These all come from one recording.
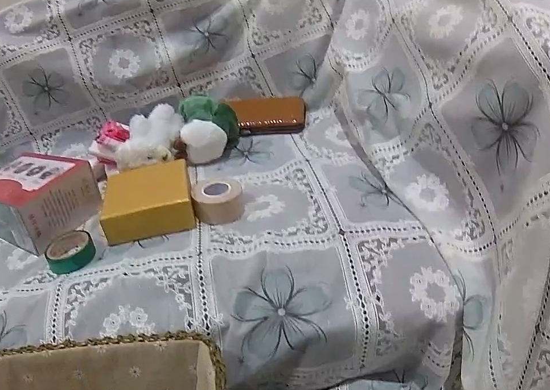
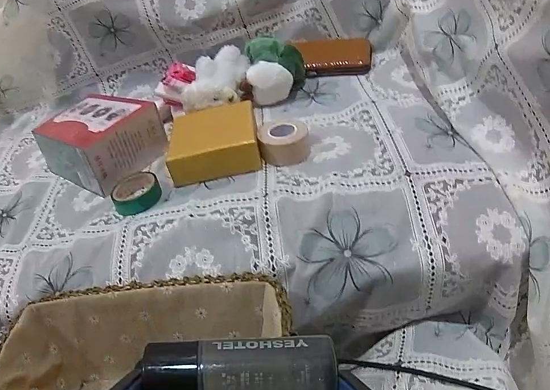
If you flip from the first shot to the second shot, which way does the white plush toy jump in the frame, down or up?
up
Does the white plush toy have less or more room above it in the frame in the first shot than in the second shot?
more
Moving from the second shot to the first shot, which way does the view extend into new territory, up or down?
up
